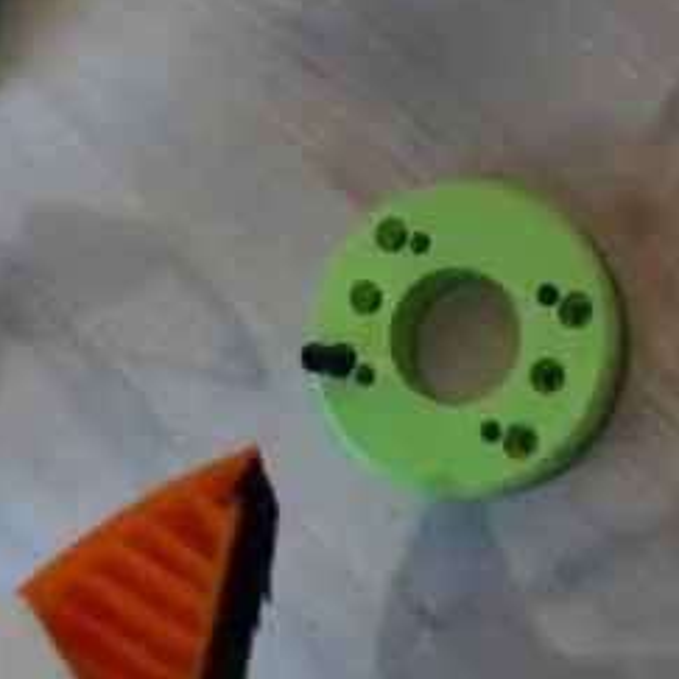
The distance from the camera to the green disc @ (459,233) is 300 millimetres.
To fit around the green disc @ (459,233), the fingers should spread 92 millimetres.
